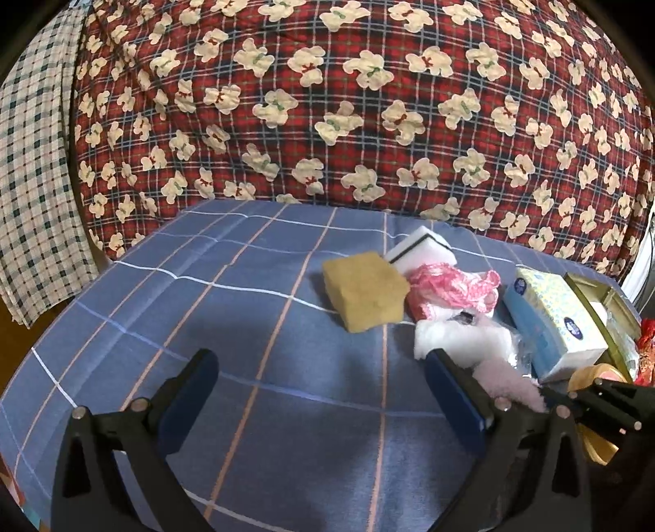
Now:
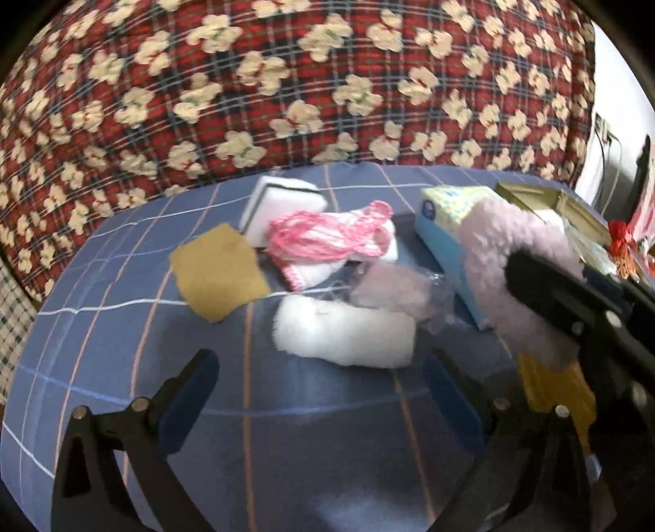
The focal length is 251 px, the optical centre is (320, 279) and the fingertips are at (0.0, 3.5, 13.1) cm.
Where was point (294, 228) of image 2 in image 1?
[444, 275]
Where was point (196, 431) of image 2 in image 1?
[337, 421]
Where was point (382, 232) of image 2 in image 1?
[491, 295]
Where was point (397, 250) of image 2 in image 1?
[493, 311]
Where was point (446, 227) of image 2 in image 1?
[532, 303]
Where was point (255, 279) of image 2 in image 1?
[398, 306]
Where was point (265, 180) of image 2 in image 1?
[424, 229]
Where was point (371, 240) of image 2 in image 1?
[482, 300]
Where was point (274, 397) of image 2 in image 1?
[408, 402]
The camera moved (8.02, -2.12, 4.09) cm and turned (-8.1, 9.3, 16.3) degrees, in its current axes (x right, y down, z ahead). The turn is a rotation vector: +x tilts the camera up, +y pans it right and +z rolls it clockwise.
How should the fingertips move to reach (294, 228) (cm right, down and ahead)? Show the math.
Match in image 1: (444, 275)
Lens distortion: too large to triangulate
Estimated depth ≈ 16.5 cm
Right of the camera = (x − centre x) × depth / focal length = (294 − 320) × 16.5 / 251 = -1.7 cm
Down from the camera = (y − centre y) × depth / focal length = (228 − 279) × 16.5 / 251 = -3.4 cm
From the fingertips = (right, down, depth) − fingertips = (-1.7, -3.4, 16.5) − (0.0, 3.5, 13.1) = (-1.7, -6.9, 3.4) cm
Would closing now pinch that exact spot? no
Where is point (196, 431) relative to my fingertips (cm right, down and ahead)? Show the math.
Match in image 1: (337, 421)
Lens distortion: too large to triangulate
Estimated depth ≈ 11.3 cm
Right of the camera ≈ -7.2 cm
Down from the camera ≈ 8.8 cm
From the fingertips = (right, down, depth) − fingertips = (-7.2, 8.8, 11.3) − (0.0, 3.5, 13.1) = (-7.2, 5.3, -1.8) cm
Would closing now pinch that exact spot? no
